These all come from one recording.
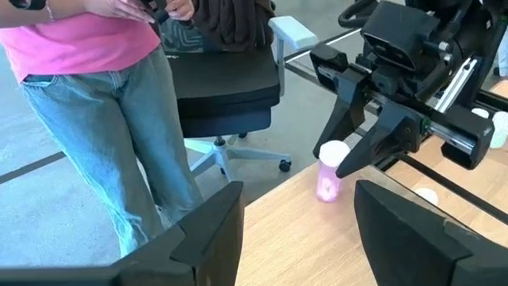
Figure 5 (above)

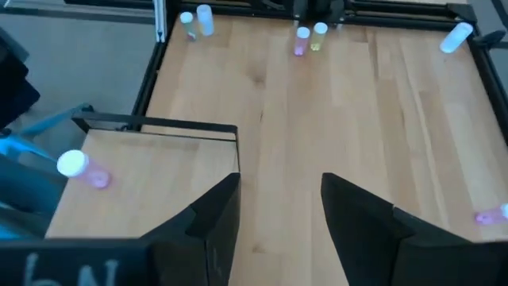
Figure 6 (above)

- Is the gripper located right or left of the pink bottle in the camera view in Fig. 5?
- Left.
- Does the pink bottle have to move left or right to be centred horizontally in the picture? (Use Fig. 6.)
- Right.
